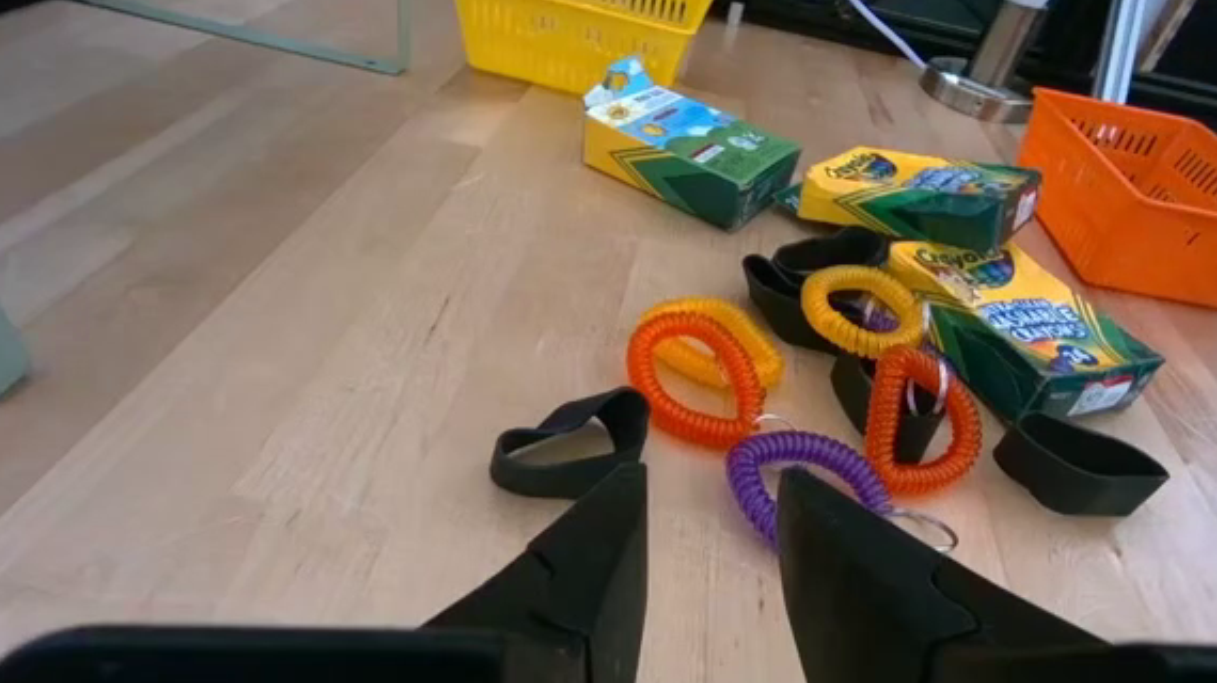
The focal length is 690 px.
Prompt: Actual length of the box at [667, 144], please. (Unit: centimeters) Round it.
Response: 13

